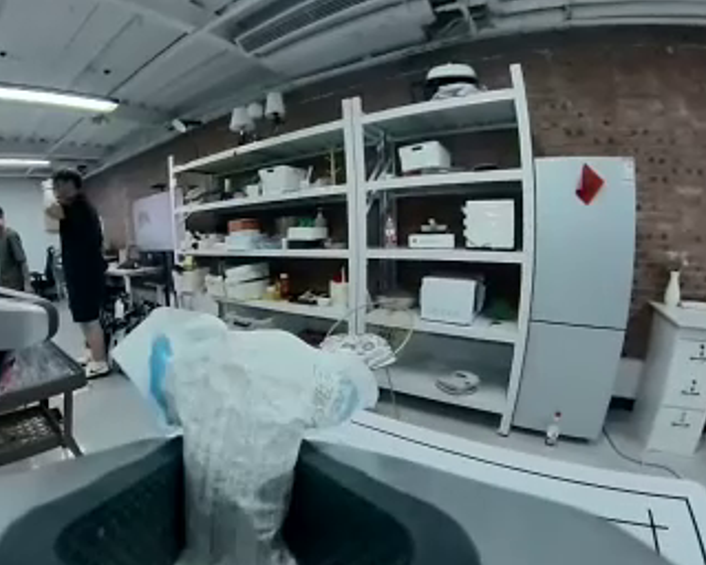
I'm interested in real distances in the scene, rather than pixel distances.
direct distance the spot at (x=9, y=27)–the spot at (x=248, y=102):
2.32 metres
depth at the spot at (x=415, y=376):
2.38 metres
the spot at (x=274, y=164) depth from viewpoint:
3.05 metres
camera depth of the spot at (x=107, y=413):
1.79 metres
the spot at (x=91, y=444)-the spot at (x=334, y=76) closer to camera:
the spot at (x=91, y=444)
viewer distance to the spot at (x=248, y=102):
3.13 metres
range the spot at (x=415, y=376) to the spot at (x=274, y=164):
2.24 metres
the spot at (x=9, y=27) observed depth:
1.22 metres
